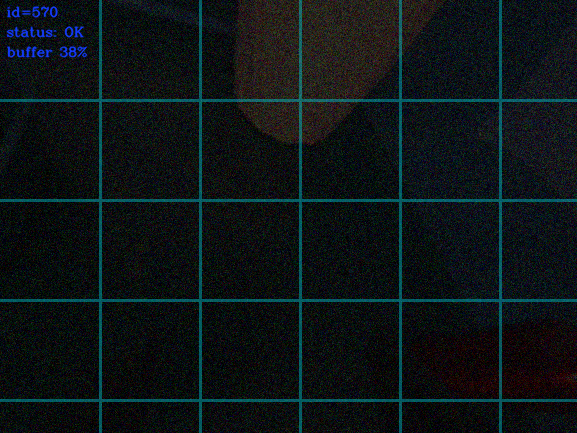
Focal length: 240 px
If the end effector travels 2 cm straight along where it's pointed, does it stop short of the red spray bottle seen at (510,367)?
Yes

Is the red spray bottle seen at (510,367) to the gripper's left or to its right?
Relative to my fingers, the red spray bottle seen at (510,367) is on my right.

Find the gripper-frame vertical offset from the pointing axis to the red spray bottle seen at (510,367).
The up/down move of the end effector in its own frame that lines it up with the red spray bottle seen at (510,367) is 7.2 cm down.

